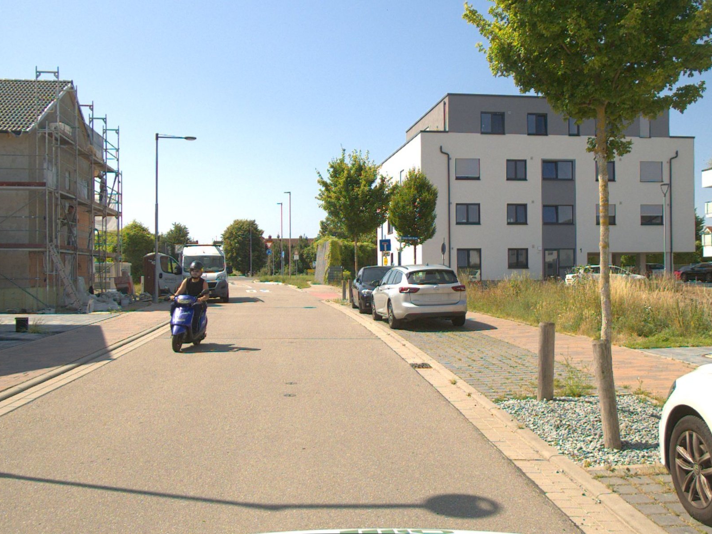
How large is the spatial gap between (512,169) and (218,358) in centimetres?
3918

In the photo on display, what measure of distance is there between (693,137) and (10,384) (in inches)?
1997

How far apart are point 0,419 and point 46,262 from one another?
2241cm

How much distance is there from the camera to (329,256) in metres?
62.9

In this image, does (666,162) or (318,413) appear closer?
(318,413)

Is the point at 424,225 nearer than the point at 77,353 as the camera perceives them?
No

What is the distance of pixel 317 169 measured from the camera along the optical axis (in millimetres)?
31107

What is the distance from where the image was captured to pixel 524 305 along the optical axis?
19.6 meters

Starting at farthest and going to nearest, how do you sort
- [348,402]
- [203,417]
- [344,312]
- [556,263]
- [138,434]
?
1. [556,263]
2. [344,312]
3. [348,402]
4. [203,417]
5. [138,434]

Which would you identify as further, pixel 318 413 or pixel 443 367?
pixel 443 367

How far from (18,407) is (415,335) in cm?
933

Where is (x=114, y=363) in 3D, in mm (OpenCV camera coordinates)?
(-3800, 1447, 11334)

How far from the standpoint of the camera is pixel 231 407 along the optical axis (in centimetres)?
789

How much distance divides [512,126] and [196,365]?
133 feet

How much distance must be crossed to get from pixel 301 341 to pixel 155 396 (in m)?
6.51

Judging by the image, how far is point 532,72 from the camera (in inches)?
297

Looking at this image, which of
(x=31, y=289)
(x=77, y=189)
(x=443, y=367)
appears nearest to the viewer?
(x=443, y=367)

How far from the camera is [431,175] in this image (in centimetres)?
4727

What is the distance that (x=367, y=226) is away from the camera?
30617mm

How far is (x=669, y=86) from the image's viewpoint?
7.03 meters

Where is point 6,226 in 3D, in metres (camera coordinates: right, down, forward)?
(-12.32, -1.35, 25.35)

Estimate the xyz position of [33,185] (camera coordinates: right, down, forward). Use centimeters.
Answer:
(-1100, -266, 2456)

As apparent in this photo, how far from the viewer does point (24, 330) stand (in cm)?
1550
